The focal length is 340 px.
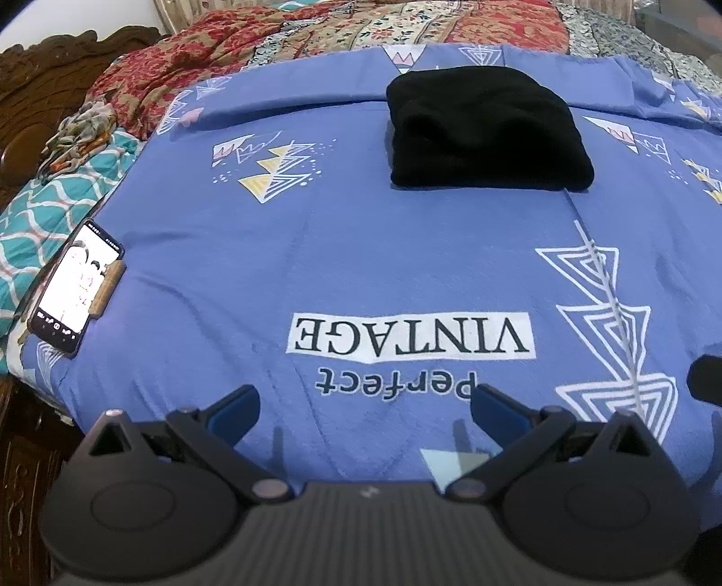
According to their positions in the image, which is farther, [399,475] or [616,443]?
[399,475]

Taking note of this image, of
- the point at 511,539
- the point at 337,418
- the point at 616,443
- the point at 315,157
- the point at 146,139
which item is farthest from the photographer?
the point at 146,139

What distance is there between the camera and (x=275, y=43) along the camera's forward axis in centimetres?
56.0

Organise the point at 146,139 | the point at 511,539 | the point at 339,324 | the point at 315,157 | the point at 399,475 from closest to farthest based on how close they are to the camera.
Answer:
the point at 511,539 < the point at 399,475 < the point at 339,324 < the point at 315,157 < the point at 146,139

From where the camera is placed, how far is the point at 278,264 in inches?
10.84

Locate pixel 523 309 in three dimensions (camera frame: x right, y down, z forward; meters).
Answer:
(0.104, 0.000, 0.212)

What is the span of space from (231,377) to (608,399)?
0.814 feet

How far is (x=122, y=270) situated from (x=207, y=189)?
15.4cm

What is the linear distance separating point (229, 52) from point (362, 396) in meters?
0.905

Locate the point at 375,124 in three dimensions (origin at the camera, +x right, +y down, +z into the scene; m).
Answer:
(0.008, -0.253, 0.410)

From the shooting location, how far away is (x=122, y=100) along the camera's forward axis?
558mm

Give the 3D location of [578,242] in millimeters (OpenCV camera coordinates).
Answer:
(173, -56, 236)

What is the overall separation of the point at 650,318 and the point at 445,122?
237mm

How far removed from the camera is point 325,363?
0.709ft

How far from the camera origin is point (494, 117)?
251 millimetres

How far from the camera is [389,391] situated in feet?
0.648

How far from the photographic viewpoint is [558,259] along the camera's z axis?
231 millimetres

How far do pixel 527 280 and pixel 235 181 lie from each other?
13.63 inches

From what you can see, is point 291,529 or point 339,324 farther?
point 339,324

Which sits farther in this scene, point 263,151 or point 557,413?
point 263,151

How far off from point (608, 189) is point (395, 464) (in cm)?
32.6

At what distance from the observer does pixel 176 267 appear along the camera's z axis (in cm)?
30.1

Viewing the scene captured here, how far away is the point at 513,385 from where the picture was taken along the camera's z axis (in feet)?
0.605
